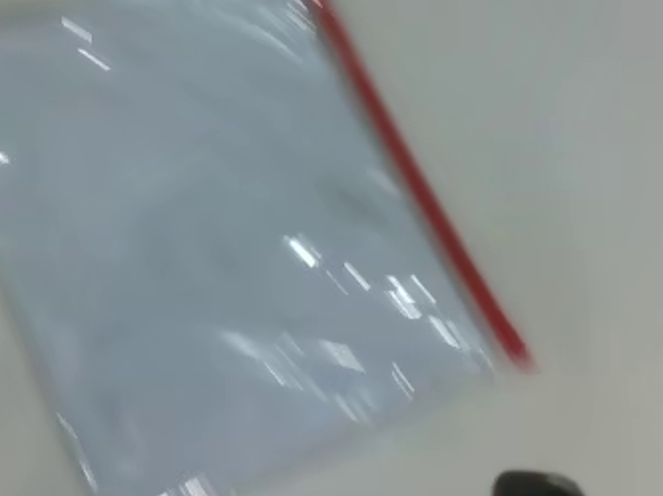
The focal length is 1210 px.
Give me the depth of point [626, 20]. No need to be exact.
Approx. 69cm
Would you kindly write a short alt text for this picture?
A blurry view of a shiny plastic bag with a red strip along one edge, lying on a pale surface.
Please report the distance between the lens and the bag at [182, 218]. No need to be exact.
Approx. 65cm
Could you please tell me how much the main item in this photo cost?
I'm afraid the photo can't tell me what it cost.
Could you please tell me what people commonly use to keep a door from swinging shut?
A doorstop
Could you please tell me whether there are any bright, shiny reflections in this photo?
Yes, there are several.
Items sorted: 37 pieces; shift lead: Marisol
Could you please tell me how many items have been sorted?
37 pieces
